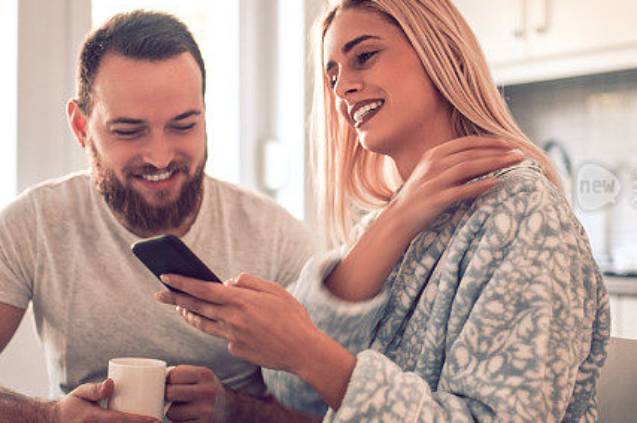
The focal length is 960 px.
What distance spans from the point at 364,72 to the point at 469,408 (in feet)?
1.79

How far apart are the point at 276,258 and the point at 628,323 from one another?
4.17ft

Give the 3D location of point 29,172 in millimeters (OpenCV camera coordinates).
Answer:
(-859, -118, 2828)

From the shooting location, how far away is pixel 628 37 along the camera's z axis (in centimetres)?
274

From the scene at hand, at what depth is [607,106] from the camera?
3151 mm

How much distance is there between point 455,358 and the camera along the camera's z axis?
0.98 meters

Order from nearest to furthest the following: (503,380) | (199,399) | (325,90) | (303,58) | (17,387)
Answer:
(503,380) < (199,399) < (325,90) < (17,387) < (303,58)

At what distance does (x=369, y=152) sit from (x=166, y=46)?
1.21 feet

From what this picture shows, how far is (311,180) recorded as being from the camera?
3166mm

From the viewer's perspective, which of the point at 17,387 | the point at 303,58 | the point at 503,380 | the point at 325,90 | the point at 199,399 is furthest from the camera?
the point at 303,58

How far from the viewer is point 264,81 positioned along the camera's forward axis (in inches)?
132

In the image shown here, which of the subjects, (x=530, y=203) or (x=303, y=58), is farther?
(x=303, y=58)

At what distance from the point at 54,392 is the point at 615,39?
6.34 feet

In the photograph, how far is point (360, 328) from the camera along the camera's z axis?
3.84 ft

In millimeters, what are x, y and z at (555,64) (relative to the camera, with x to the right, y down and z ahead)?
(738, -458, 2972)

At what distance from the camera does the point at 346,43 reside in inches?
52.2

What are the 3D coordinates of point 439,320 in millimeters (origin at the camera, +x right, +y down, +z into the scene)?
(137, 124, 1087)

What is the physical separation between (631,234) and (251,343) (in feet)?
7.69

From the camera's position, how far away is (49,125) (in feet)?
9.40

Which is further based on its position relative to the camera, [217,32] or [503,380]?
[217,32]

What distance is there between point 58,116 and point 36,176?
194 millimetres

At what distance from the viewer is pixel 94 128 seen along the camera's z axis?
157 cm

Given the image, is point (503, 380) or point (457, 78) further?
point (457, 78)
